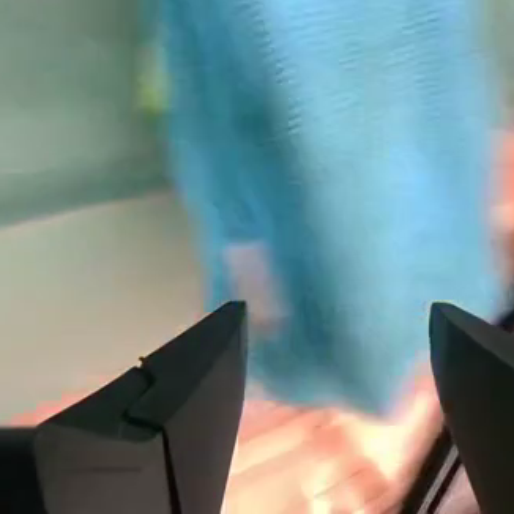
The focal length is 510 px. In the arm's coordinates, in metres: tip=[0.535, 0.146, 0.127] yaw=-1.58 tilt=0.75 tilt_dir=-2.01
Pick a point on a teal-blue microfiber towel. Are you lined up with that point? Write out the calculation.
Teal-blue microfiber towel: pixel (336, 111)
Going straight down, the gripper lands at: (215, 225)
Error right in the picture ~ 0.029 m
Error up in the picture ~ 0.030 m
Picture right, in the arm's axes = (cos(yaw), sin(yaw)) = (cos(-1.58), sin(-1.58)) = (-0.009, -1.000)
Picture up, in the arm's axes = (-sin(yaw), cos(yaw)) = (1.000, -0.009)
Move = error right * picture right + error up * picture up = 0.029 * (-0.009, -1.000) + 0.030 * (1.000, -0.009) = (0.030, -0.029) m
New position = tip + move = (0.535, 0.146) + (0.030, -0.029) = (0.565, 0.117) m
Length of the move = sqrt(0.030**2 + (-0.029)**2) = 0.042 m
Lined up (within 0.02 m)? 0.042 >= 0.02, so no
